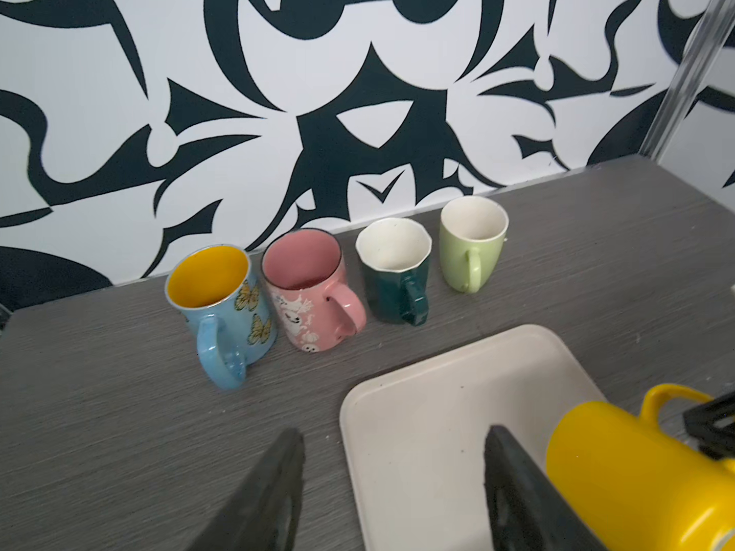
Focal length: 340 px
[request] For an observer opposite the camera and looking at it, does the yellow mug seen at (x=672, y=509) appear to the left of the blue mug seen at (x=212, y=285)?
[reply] yes
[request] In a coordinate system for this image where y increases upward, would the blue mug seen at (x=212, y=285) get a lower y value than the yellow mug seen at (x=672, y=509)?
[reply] no
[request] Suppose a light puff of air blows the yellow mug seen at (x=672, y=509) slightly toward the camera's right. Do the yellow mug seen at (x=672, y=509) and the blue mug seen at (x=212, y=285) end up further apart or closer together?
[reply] further apart
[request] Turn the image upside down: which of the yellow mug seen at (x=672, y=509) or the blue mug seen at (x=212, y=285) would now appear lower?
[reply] the blue mug
